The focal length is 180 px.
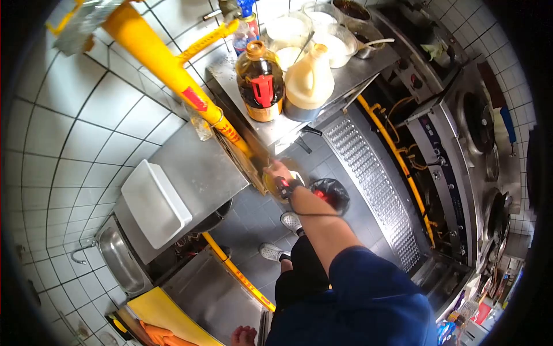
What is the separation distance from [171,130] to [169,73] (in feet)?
1.19

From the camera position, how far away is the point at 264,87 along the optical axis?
33.6 centimetres

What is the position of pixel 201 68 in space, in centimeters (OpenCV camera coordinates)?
(-26.5, -37.9, 55.0)

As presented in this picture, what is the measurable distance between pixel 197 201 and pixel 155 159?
248 mm

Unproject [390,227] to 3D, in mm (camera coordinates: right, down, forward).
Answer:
(1025, 498, 1212)

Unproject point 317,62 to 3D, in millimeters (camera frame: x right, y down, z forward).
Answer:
(89, -205, 287)

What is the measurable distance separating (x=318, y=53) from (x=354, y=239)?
1.202ft

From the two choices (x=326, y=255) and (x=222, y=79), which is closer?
(x=326, y=255)

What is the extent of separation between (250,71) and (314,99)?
0.514ft

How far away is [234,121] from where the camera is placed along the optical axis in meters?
0.84

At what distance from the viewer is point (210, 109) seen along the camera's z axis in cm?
42.8

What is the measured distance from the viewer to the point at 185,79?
28.2 cm

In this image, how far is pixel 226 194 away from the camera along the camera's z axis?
537mm

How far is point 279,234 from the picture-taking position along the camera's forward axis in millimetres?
1256

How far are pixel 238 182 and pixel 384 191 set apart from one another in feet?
4.10

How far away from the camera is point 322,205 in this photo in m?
0.44

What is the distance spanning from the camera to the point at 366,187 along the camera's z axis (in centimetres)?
124.8

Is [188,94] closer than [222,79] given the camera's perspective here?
Yes

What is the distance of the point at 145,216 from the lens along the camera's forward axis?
465mm

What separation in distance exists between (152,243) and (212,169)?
0.32m
